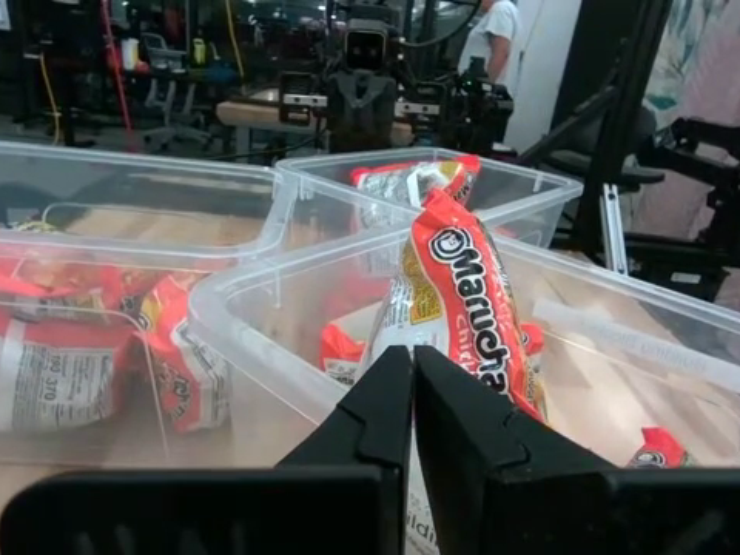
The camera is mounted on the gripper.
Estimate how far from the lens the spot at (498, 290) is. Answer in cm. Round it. 16 cm.
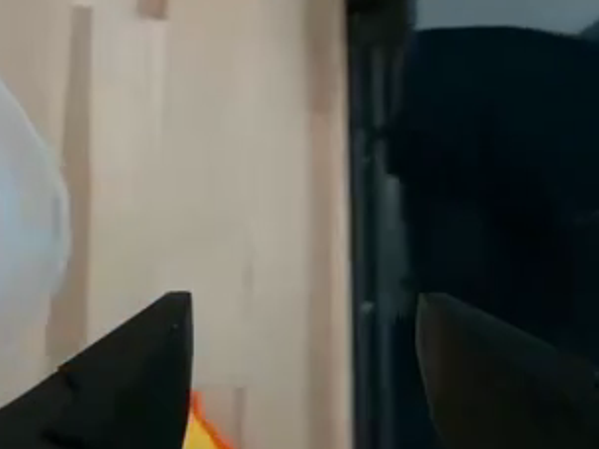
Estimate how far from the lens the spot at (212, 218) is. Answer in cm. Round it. 33 cm.
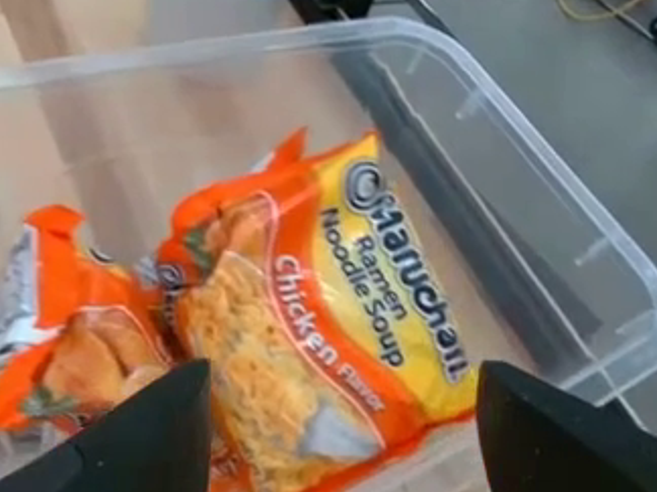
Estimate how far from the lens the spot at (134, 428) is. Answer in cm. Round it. 8 cm.
